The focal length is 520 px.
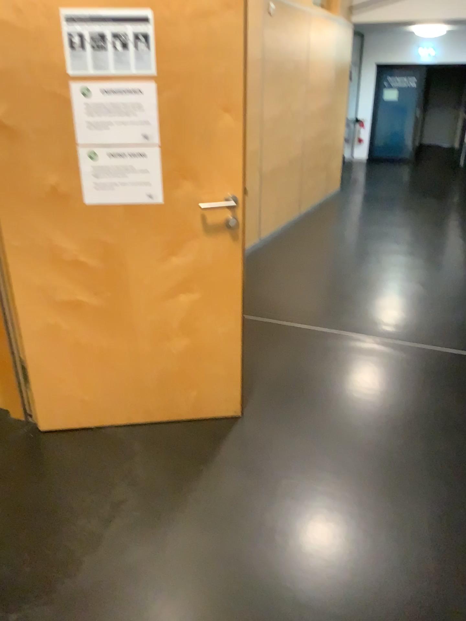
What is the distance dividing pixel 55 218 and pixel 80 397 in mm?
832

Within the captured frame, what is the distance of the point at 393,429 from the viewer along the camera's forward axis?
7.64ft

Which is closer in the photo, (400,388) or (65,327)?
(65,327)

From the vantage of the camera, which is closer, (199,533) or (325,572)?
(325,572)

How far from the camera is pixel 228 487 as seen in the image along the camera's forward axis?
202cm

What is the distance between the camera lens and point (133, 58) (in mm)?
1766

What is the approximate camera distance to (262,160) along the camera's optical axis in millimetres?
4969

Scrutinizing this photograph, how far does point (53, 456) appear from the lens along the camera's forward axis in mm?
2182

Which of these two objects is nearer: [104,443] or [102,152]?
[102,152]

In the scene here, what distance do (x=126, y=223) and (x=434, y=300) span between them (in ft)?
8.22

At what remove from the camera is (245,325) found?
3252mm

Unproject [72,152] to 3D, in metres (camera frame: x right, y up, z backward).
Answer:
(-0.58, 0.55, -1.88)

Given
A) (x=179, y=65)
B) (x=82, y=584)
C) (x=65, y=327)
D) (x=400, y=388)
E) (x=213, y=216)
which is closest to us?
(x=82, y=584)

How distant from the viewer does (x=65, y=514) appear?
1891mm

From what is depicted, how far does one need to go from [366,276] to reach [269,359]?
163 cm

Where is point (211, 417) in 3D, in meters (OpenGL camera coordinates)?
(-0.10, -0.53, -2.42)

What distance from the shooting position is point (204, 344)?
7.50 ft

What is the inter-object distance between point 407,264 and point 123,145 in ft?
10.7

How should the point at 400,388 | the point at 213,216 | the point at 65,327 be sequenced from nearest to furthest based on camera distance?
the point at 213,216, the point at 65,327, the point at 400,388

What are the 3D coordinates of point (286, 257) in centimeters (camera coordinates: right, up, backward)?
(49, 42, -461)

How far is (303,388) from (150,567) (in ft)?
3.98

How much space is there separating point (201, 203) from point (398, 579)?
1.47 metres

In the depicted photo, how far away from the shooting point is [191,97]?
1.84 m
